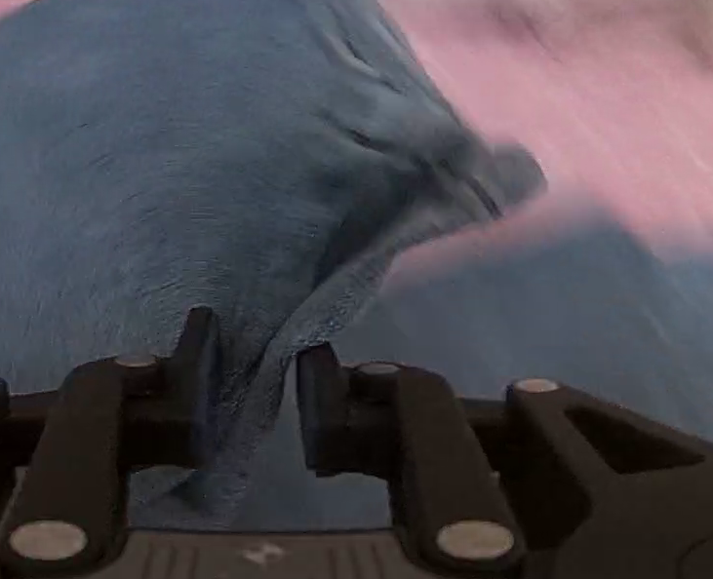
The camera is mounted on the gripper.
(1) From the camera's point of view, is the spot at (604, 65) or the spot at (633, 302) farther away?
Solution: The spot at (604, 65).
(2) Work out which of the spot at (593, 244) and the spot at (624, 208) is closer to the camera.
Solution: The spot at (593, 244).
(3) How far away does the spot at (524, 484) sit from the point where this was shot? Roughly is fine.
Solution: 4 inches.
